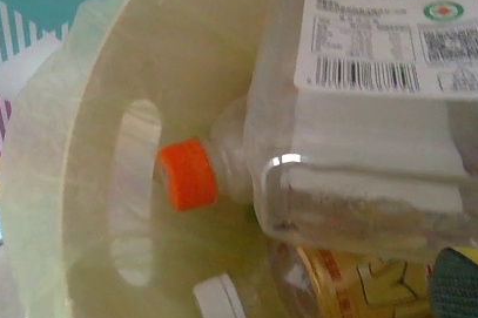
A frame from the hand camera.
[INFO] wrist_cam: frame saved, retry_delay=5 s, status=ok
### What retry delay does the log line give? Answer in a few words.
5 s

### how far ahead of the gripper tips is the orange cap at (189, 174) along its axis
96 mm

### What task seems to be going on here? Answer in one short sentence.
Empty plastic containers seem to be being collected in, or picked out of, a bin.

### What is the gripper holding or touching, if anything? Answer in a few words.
Nothing that can be clearly seen

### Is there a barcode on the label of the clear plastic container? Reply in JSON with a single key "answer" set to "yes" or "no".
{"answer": "yes"}

